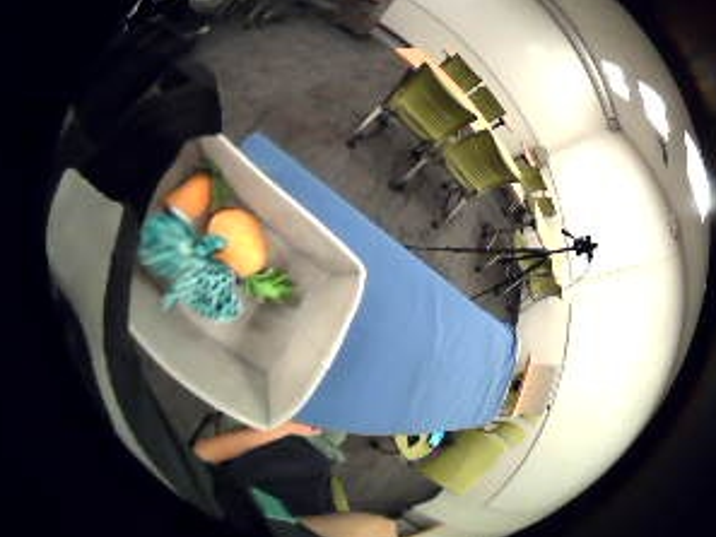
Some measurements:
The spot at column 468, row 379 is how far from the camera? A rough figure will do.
42 centimeters

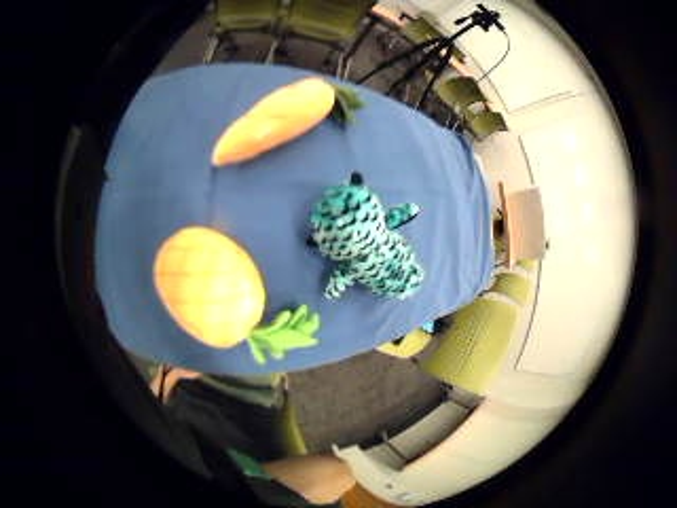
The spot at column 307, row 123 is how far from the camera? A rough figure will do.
15 centimeters

